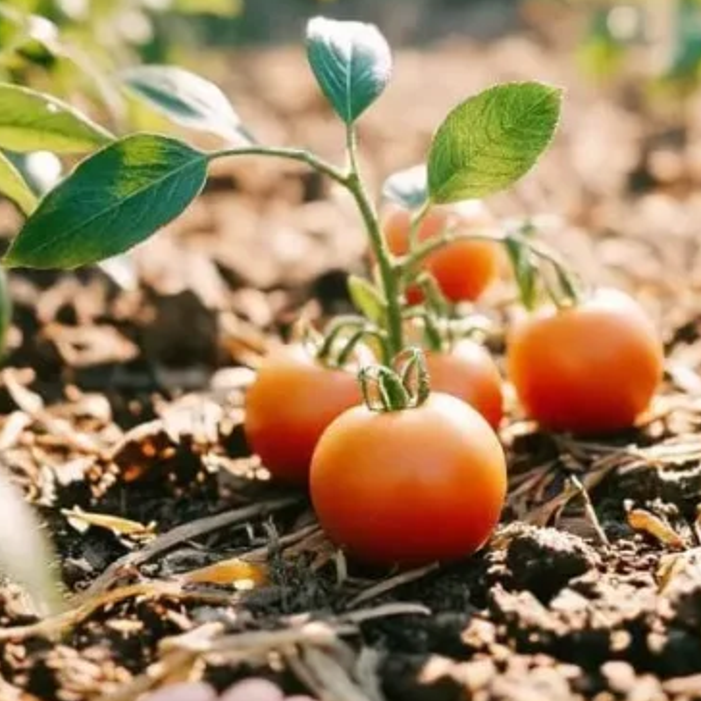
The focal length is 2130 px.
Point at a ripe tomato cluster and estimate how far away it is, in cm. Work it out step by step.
Position in the image: (447, 395)
Opposite edges: (289, 482), (621, 293)
Apparent span = sqrt((621 - 289)^2 + (482 - 293)^2) = 382 px
True span: about 15.5 cm
Depth = focal length * true span / apparent span = 2130 * 15.5 / 382 = 86.4 cm
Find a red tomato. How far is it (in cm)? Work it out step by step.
Position in the image: (409, 484)
Opposite edges: (312, 495), (505, 470)
Apparent span = sqrt((505 - 312)^2 + (495 - 470)^2) = 195 px
True span: about 7.1 cm
Depth = focal length * true span / apparent span = 2130 * 7.1 / 195 = 77.6 cm
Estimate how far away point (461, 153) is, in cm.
79.8
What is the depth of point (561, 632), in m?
0.739
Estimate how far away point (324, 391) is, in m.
0.863
